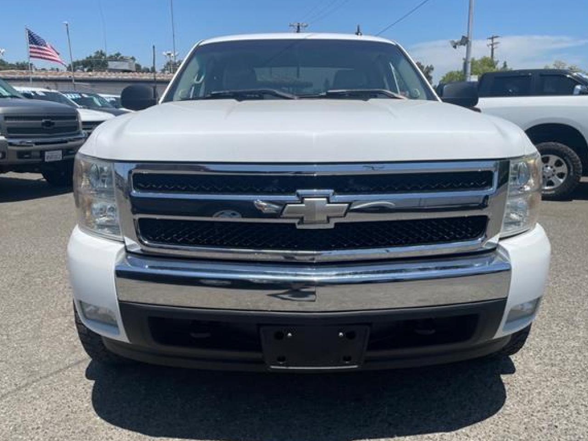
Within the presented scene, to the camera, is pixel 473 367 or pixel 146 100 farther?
pixel 146 100

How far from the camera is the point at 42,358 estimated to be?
297 cm

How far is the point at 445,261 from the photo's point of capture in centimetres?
201

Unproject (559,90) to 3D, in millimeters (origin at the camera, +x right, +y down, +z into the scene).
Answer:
(4121, -2018, 8073)

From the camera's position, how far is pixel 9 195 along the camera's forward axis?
894 cm

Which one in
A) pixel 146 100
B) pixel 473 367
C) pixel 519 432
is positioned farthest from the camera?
pixel 146 100

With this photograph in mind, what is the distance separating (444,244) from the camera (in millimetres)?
2026

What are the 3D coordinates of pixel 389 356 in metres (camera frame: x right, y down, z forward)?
(0.37, 0.53, 2.04)

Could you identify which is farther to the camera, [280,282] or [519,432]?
[519,432]

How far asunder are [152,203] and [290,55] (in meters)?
2.11

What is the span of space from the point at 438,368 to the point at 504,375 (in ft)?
1.08

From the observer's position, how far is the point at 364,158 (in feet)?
6.34

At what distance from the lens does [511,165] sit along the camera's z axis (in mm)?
2065

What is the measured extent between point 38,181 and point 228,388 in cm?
957

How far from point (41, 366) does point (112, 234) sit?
125 cm

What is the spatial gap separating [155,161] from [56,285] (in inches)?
105

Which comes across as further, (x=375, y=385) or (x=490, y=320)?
(x=375, y=385)

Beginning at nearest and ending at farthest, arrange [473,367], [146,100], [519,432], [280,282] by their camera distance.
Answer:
[280,282]
[519,432]
[473,367]
[146,100]

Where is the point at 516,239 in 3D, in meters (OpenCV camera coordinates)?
(0.91, 0.08, 2.13)

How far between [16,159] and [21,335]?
551cm

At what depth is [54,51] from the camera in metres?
23.0

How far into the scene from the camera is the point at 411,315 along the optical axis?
195 centimetres

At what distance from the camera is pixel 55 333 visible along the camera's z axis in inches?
129
